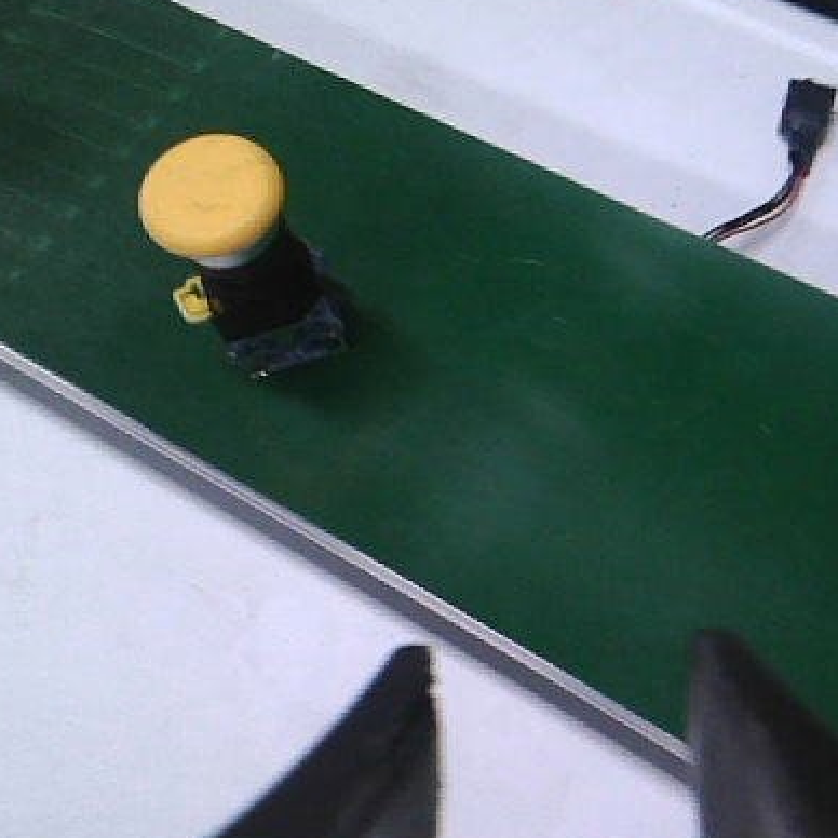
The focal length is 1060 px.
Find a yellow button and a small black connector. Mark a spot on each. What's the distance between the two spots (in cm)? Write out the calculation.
Yellow button: at (212, 191), depth ≈ 27.7 cm
Small black connector: at (808, 109), depth ≈ 43.8 cm
Offset in the image plane ≈ 20.4 cm
Depth offset = 43.8 - 27.7 = 16.1 cm
Total distance = √(offset in the image plane² + depth offset²) = √(20.4² + 16.1²) = 26.0 cm
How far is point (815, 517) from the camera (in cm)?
30.8
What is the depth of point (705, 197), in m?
0.437
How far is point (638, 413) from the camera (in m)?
0.325
